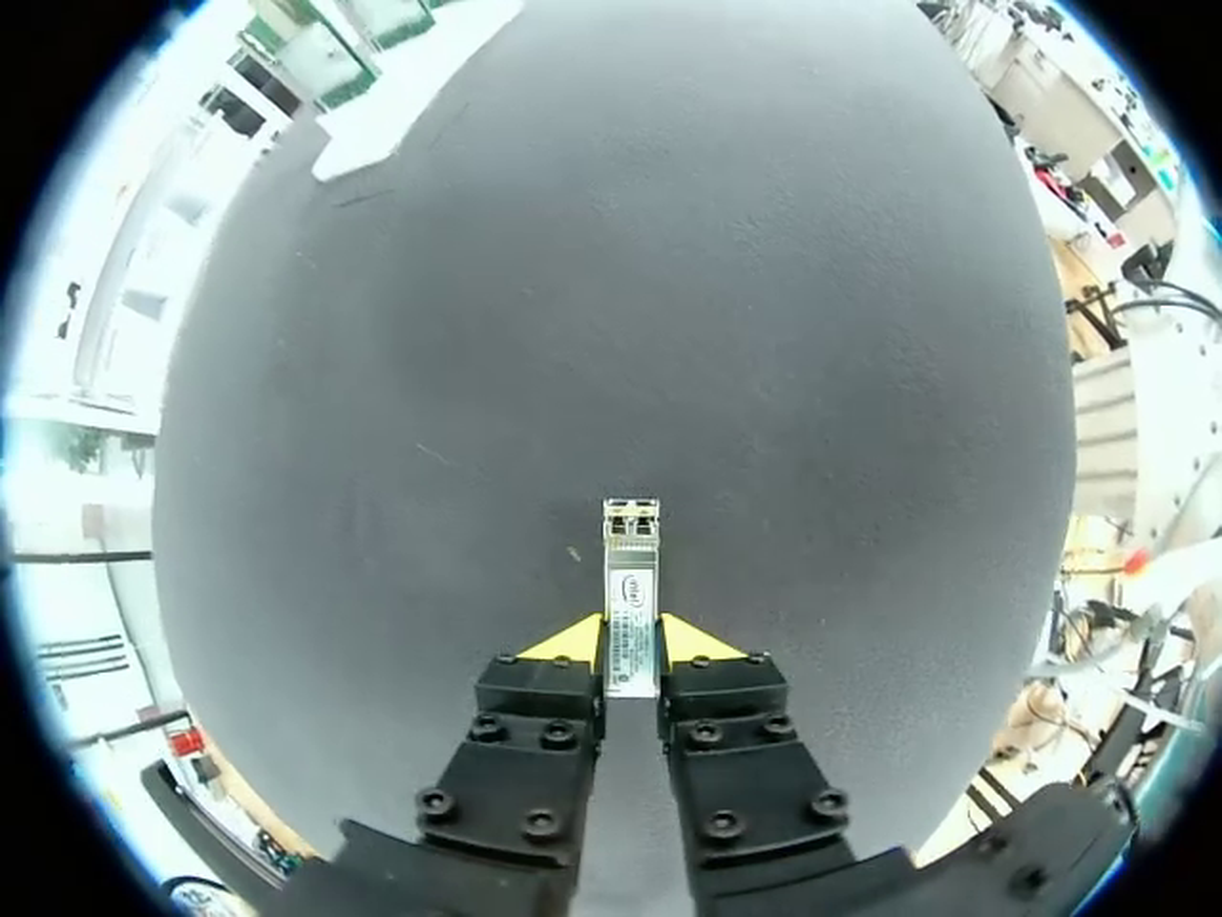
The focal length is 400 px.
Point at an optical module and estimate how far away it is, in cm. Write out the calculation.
Location: (631, 575)
Edges: (606, 598), (657, 598)
Size in the image = 657 - 606 = 51 px
True size: about 1.4 cm
Depth = focal length * true size / size in the image = 400 * 1.4 / 51 = 11.0 cm
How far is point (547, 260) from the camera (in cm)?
12.4
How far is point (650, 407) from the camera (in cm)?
11.6
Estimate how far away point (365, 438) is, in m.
0.129
